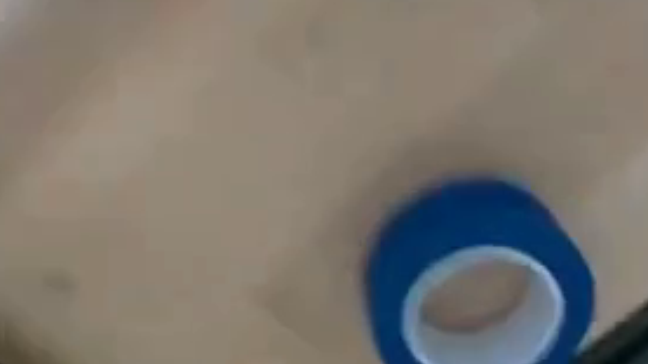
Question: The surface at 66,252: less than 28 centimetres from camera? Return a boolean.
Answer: True

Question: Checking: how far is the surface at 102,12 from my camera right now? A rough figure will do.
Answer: About 20 centimetres

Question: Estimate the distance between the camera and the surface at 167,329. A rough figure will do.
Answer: About 23 centimetres

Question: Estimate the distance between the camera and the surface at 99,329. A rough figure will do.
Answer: About 23 centimetres

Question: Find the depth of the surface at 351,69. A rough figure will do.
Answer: About 20 centimetres

